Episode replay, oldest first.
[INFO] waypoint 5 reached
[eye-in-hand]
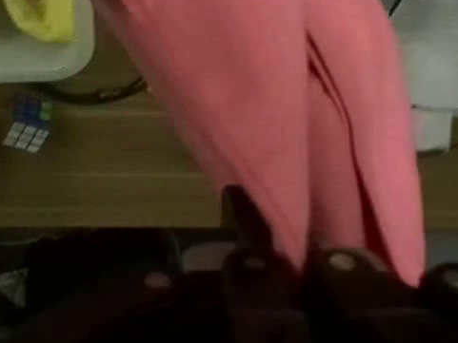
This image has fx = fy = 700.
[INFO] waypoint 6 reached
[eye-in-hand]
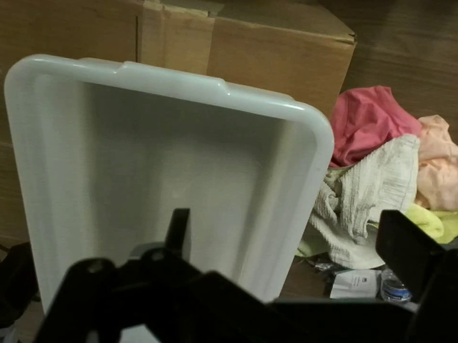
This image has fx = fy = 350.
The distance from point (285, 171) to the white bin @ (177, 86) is 139 mm.
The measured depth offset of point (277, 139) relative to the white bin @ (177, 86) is 89 mm.
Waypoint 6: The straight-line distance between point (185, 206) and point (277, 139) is 158 mm.
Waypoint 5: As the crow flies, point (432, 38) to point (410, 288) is 909 mm.
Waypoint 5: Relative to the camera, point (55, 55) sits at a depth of 505 mm.
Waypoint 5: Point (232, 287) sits 121 mm from the camera.
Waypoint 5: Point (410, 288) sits 127 mm from the camera.
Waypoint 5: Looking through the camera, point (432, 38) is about 981 mm away.
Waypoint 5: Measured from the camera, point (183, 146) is 1159 mm away.
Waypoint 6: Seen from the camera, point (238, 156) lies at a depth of 400 mm.
